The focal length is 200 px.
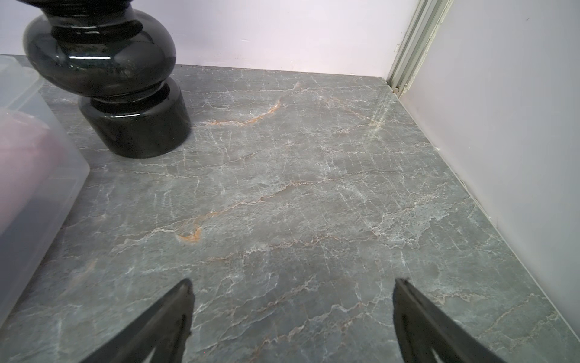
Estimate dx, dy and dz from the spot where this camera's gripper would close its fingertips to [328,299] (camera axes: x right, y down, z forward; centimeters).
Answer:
(2.9, 3.7, 6.2)

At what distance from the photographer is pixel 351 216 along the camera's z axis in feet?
0.671

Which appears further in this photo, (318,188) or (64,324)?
(318,188)

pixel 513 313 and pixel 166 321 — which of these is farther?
pixel 513 313

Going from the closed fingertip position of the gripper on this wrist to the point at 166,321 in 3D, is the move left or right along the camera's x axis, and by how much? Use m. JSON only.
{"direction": "left", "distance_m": 0.049}

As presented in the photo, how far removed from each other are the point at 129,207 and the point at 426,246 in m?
0.279

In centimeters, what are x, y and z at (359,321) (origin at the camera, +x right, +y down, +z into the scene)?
(5.1, 10.0, 15.1)

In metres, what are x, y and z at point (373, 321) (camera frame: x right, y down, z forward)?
(0.062, 0.100, 0.152)

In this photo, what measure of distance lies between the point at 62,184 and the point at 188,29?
0.278 meters

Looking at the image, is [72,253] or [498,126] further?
[498,126]

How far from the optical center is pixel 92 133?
23.6 cm

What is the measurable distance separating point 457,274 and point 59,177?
0.349 m

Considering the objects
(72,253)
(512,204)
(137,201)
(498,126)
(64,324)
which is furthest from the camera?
(498,126)

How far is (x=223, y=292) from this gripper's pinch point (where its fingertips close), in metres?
0.082

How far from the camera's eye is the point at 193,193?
200mm

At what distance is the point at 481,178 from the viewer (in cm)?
26.7

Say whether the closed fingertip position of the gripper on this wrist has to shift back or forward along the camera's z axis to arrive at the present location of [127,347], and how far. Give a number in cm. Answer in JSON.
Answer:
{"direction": "back", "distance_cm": 3.3}

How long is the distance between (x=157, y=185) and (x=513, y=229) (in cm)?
38.4

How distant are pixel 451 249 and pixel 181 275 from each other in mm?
242

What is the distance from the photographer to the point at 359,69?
395 mm

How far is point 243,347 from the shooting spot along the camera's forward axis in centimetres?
13.4

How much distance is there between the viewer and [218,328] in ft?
0.456

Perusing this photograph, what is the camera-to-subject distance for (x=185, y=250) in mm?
167

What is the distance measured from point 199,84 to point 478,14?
16.73 inches

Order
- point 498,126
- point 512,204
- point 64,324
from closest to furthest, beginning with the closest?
point 64,324 < point 512,204 < point 498,126

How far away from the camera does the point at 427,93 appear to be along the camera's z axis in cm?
36.7

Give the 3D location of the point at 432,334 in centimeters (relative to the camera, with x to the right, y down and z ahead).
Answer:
(4.5, 4.7, 6.5)
